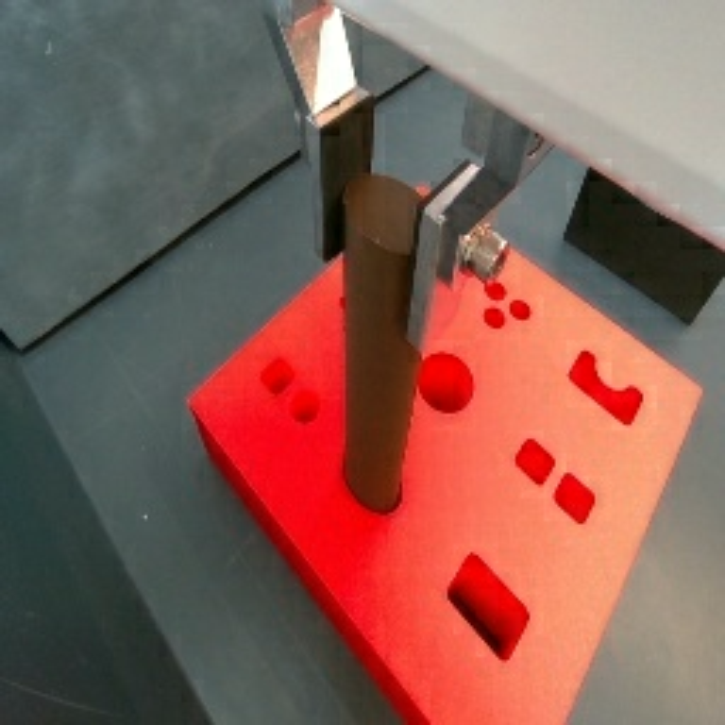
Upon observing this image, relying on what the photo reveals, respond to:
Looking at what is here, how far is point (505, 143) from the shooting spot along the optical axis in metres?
0.097

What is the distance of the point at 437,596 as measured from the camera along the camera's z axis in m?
0.217

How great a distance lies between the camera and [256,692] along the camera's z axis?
24.0cm

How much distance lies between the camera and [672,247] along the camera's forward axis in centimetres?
35.0

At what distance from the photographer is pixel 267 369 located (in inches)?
11.11

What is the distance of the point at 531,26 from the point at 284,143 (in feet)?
1.417

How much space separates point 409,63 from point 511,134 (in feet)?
1.658

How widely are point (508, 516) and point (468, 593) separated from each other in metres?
0.042

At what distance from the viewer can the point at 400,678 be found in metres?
0.200

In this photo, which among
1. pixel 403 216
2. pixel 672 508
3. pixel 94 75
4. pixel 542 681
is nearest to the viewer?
pixel 403 216

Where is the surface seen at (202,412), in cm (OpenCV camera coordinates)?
(-9.1, 2.1, 26.5)

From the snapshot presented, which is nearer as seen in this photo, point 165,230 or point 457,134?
point 165,230

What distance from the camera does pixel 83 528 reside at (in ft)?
0.856

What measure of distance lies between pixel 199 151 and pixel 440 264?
366 mm

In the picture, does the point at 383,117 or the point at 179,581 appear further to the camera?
the point at 383,117

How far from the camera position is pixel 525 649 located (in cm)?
20.5

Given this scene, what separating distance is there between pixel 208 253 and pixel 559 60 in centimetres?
38.2

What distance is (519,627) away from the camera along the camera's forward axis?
219 millimetres

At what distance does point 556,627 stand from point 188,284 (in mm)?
332

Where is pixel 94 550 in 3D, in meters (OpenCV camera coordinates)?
(-0.150, 0.080, 0.254)

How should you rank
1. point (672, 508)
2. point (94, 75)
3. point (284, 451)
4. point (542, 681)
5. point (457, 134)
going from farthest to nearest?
point (457, 134) → point (94, 75) → point (672, 508) → point (284, 451) → point (542, 681)

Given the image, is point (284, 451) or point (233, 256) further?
point (233, 256)

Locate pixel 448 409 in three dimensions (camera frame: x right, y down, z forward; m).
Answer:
(0.067, 0.023, 0.312)
